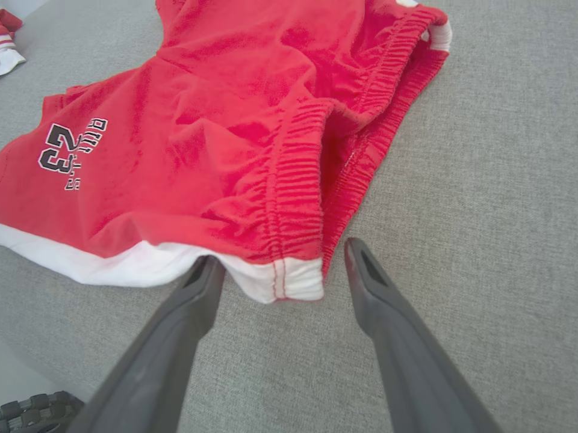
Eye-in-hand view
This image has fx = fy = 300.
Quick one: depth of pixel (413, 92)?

0.170 metres

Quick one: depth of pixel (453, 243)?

0.140 metres

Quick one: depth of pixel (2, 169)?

0.220 metres

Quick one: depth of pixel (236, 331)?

0.154 metres

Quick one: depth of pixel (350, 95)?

0.163 metres

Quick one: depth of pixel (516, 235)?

0.135 metres

